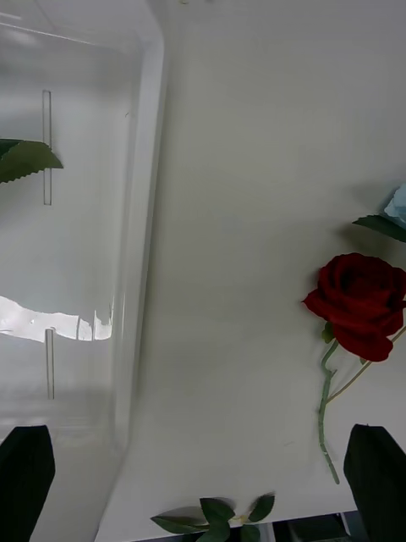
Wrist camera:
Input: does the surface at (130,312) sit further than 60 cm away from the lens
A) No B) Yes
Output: A)
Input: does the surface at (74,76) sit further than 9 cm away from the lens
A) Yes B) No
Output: A)
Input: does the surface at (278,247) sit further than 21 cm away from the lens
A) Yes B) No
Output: A)
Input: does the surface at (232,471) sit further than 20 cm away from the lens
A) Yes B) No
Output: A)
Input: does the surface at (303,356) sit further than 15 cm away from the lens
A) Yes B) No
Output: A)
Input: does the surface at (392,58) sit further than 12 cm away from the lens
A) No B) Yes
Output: B)
